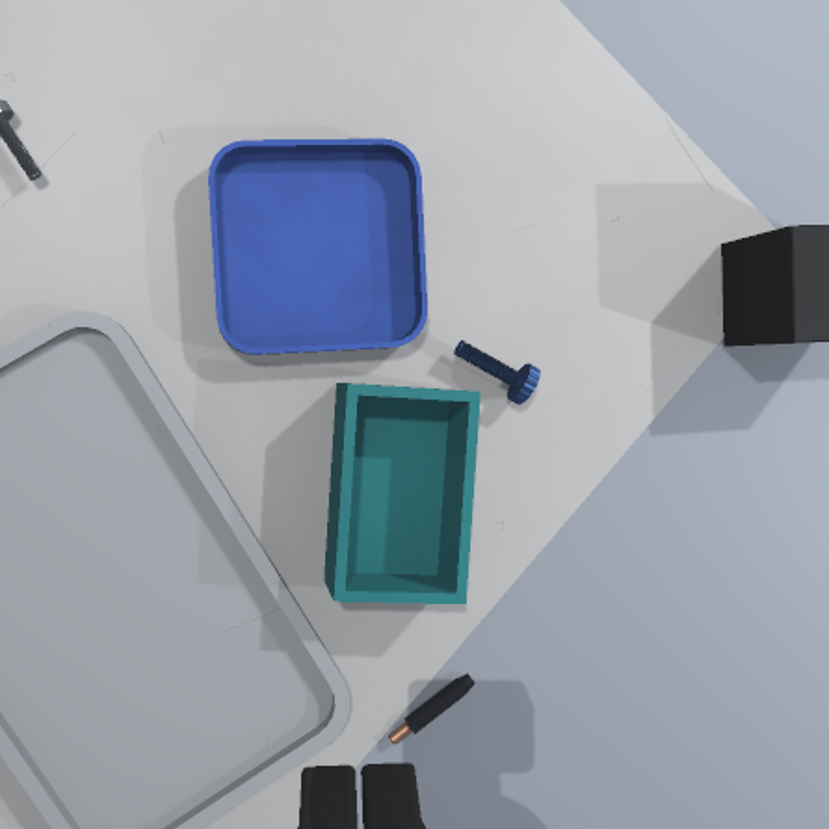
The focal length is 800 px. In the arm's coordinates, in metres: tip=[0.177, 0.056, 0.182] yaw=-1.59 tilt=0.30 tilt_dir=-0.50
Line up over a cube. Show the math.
Cube: pixel (811, 285)
Spot straight below the gripper: (272, 520)
Offset right in the picture ≈ 0.233 m
Offset up in the picture ≈ 0.095 m
Picture right, in the arm's axes = (cos(yaw), sin(yaw)) = (cos(-1.59), sin(-1.59)) = (-0.019, -1.000)
Picture up, in the arm's axes = (-sin(yaw), cos(yaw)) = (1.000, -0.019)
Move = offset right × picture right + offset up × picture up = 0.233 × (-0.019, -1.000) + 0.095 × (1.000, -0.019) = (0.091, -0.235) m
Goal = tip + move = (0.177, 0.056) + (0.091, -0.235) = (0.268, -0.179) m
Distance to move = √(0.091² + (-0.235)²) = 0.252 m
Lined up already (within 0.02 m)? 0.252 ≥ 0.02, so no
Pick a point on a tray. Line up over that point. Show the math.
Tray: pixel (400, 495)
Spot straight below the gripper: (272, 520)
Offset right in the picture ≈ 0.059 m
Offset up in the picture ≈ 0.008 m
Picture right, in the arm's axes = (cos(yaw), sin(yaw)) = (cos(-1.59), sin(-1.59)) = (-0.019, -1.000)
Picture up, in the arm's axes = (-sin(yaw), cos(yaw)) = (1.000, -0.019)
Move = offset right × picture right + offset up × picture up = 0.059 × (-0.019, -1.000) + 0.008 × (1.000, -0.019) = (0.007, -0.059) m
Goal = tip + move = (0.177, 0.056) + (0.007, -0.059) = (0.184, -0.003) m
Distance to move = √(0.007² + (-0.059)²) = 0.059 m
Lined up already (within 0.02 m)? 0.059 ≥ 0.02, so no
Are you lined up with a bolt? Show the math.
Bolt: pixel (502, 372)
Spot straight below the gripper: (272, 520)
Offset right in the picture ≈ 0.107 m
Offset up in the picture ≈ 0.063 m
Picture right, in the arm's axes = (cos(yaw), sin(yaw)) = (cos(-1.59), sin(-1.59)) = (-0.019, -1.000)
Picture up, in the arm's axes = (-sin(yaw), cos(yaw)) = (1.000, -0.019)
Move = offset right × picture right + offset up × picture up = 0.107 × (-0.019, -1.000) + 0.063 × (1.000, -0.019) = (0.061, -0.108) m
Goal = tip + move = (0.177, 0.056) + (0.061, -0.108) = (0.238, -0.052) m
Distance to move = √(0.061² + (-0.108)²) = 0.124 m
Lined up (within 0.02 m)? 0.124 ≥ 0.02, so no
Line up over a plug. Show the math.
Plug: pixel (434, 707)
Spot straight below the gripper: (272, 520)
Offset right in the picture ≈ 0.071 m
Offset up in the picture ≈ -0.092 m
Picture right, in the arm's axes = (cos(yaw), sin(yaw)) = (cos(-1.59), sin(-1.59)) = (-0.019, -1.000)
Picture up, in the arm's axes = (-sin(yaw), cos(yaw)) = (1.000, -0.019)
Move = offset right × picture right + offset up × picture up = 0.071 × (-0.019, -1.000) + (-0.092) × (1.000, -0.019) = (-0.093, -0.069) m
Goal = tip + move = (0.177, 0.056) + (-0.093, -0.069) = (0.084, -0.013) m
Distance to move = √((-0.093)² + (-0.069)²) = 0.116 m
Lined up already (within 0.02 m)? 0.116 ≥ 0.02, so no
